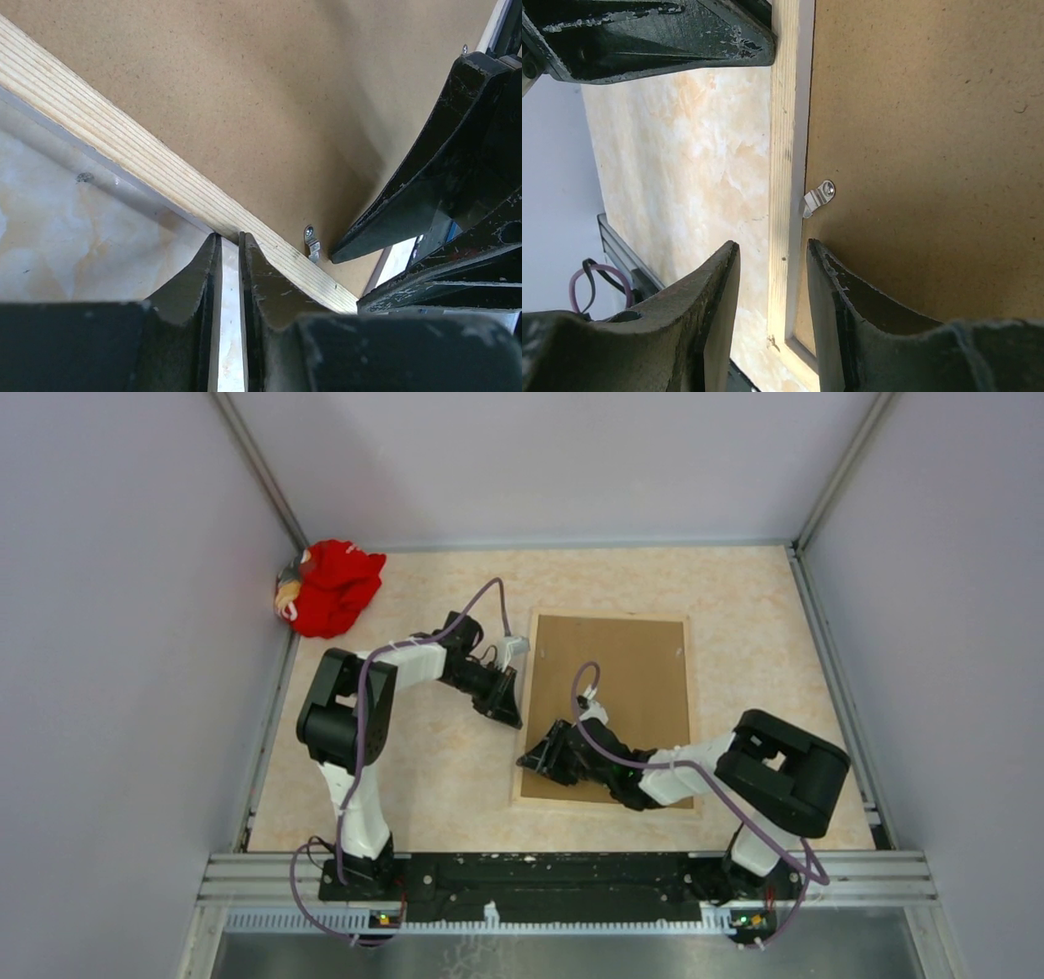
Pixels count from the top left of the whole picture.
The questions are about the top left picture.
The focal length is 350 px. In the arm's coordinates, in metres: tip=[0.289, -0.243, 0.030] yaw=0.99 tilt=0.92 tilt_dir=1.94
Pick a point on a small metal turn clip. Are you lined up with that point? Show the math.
Small metal turn clip: at (311, 243)
Going straight down, the gripper lands at: (230, 241)
Error right in the picture: about 0.061 m
Error up in the picture: about -0.013 m
Picture right, in the arm's axes = (cos(yaw), sin(yaw)) = (cos(0.99), sin(0.99)) = (0.549, 0.836)
Picture up, in the arm's axes = (-sin(yaw), cos(yaw)) = (-0.836, 0.549)
Move = error right * picture right + error up * picture up = 0.061 * (0.549, 0.836) + (-0.013) * (-0.836, 0.549) = (0.044, 0.044) m
Goal = tip + move = (0.289, -0.243) + (0.044, 0.044) = (0.333, -0.199) m
Length of the move = sqrt(0.044^2 + 0.044^2) = 0.062 m
Lined up (within 0.02 m)? 0.062 >= 0.02, so no
